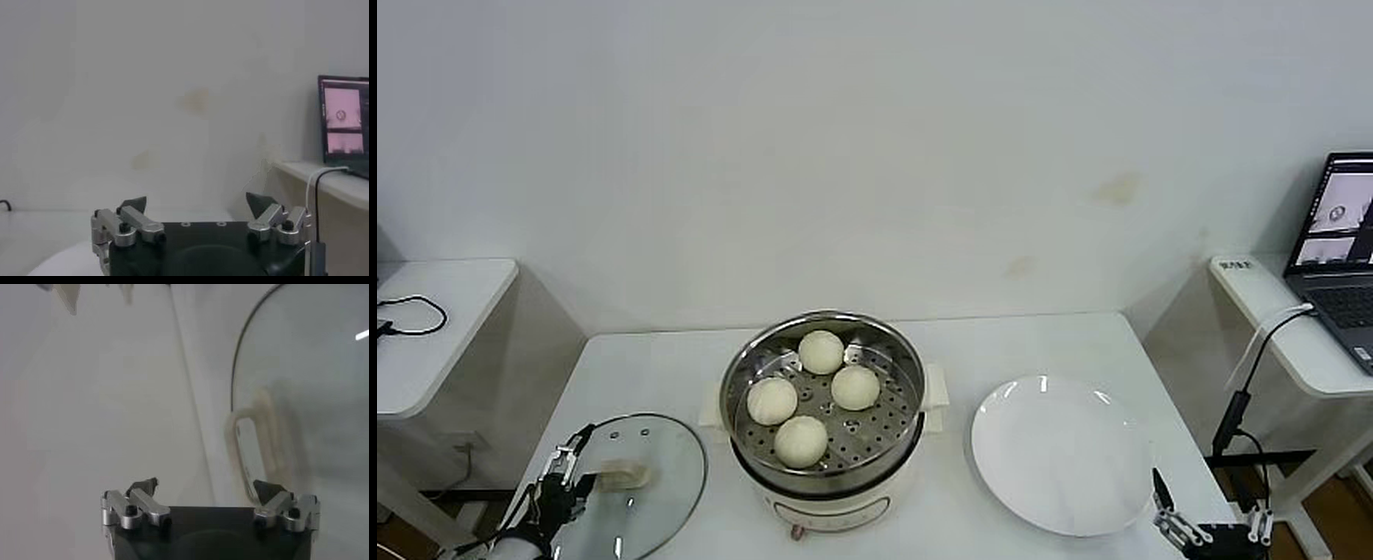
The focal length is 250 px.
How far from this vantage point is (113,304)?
22.34 inches

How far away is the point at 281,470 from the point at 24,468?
507mm

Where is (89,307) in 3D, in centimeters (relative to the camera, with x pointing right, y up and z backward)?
(-20.9, 25.5, -55.9)

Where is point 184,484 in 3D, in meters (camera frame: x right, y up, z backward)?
(0.001, -0.144, -0.568)

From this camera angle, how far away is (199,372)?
1.675ft

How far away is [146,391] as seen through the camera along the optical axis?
570mm

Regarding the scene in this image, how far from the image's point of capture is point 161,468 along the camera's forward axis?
1.858 feet

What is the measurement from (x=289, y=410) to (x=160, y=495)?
39.3 centimetres

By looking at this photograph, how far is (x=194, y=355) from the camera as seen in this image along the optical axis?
1.694 ft

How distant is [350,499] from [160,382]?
0.45 meters

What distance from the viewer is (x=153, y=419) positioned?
0.57 metres

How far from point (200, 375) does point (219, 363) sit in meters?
0.10

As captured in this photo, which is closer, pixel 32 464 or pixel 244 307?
pixel 244 307

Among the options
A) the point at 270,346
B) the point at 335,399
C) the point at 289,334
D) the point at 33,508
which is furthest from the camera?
the point at 33,508

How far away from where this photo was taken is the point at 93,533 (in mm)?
539

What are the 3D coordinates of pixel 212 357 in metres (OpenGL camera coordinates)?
(0.049, 0.113, -0.432)

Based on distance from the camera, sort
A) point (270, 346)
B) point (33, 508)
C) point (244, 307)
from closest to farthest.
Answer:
point (270, 346), point (244, 307), point (33, 508)

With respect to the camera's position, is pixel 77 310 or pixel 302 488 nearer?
pixel 302 488

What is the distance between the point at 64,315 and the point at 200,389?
33.7 cm

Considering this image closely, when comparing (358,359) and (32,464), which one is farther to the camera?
(32,464)

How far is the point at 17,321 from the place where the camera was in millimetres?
534

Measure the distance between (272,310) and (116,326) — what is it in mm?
412

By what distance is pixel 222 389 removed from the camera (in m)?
0.41
